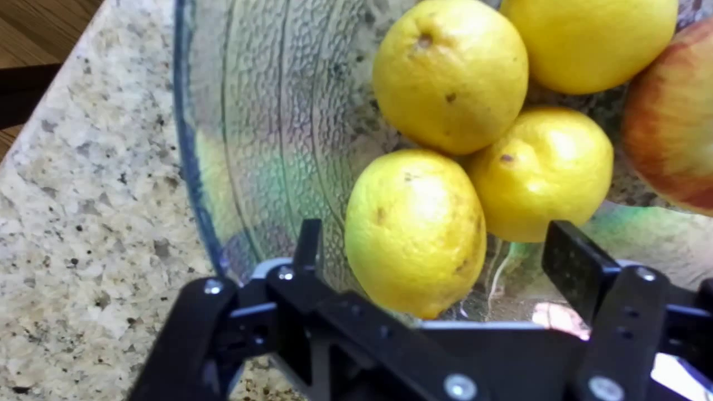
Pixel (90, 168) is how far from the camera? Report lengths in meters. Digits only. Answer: 0.219
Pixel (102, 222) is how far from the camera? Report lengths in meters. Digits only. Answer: 0.231
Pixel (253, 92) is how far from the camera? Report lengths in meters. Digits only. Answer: 0.135
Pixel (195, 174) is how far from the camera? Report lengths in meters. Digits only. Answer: 0.117
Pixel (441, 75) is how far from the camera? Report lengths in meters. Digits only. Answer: 0.137
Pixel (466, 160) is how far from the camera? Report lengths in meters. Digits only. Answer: 0.172
